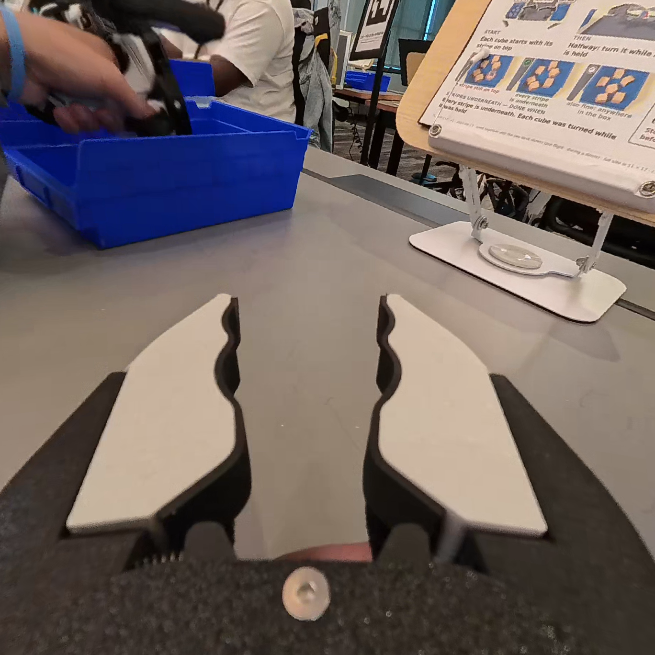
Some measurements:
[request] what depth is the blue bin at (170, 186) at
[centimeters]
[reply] 37.9 cm
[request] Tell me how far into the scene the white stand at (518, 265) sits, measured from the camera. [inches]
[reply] 18.2 in
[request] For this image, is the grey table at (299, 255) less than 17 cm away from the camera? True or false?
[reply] False
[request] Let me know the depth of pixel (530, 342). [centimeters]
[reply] 34.8 cm
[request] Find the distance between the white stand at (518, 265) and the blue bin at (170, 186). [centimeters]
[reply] 39.6 cm
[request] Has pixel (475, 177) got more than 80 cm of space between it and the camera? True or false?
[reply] False
